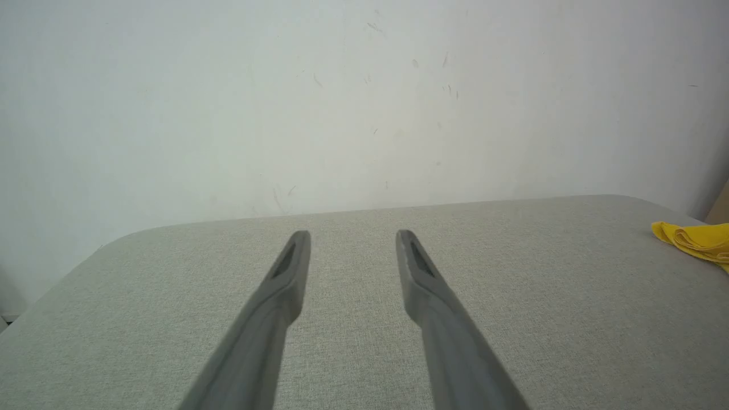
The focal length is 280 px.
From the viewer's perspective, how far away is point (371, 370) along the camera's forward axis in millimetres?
231

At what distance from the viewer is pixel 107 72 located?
52.1cm

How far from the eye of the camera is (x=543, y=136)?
0.68 m

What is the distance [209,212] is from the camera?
0.66 m

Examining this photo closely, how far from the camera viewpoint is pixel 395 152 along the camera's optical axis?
0.65 meters

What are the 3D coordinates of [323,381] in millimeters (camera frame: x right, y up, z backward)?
(-32, -150, -224)

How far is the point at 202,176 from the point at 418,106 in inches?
19.86

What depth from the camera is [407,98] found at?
609 millimetres

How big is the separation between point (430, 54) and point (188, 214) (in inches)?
25.55

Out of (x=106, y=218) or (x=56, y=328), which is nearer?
(x=56, y=328)

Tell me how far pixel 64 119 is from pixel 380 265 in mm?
699

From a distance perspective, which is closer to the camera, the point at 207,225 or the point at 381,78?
the point at 207,225

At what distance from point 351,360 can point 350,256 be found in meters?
0.15

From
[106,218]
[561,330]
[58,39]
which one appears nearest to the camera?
[561,330]

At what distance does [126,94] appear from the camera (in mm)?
541

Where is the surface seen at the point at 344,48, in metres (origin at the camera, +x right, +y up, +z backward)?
(-0.037, 0.294, -0.556)

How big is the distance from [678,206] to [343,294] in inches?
44.37

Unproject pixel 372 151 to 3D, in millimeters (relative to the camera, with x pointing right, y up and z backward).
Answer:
(22, 103, -647)

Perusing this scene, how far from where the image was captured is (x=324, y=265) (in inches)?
14.04

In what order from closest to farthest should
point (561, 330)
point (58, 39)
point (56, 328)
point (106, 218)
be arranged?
point (561, 330) < point (56, 328) < point (58, 39) < point (106, 218)

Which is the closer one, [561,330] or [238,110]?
[561,330]

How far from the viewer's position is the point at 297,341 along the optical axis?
0.26 m

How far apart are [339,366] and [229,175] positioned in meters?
0.52
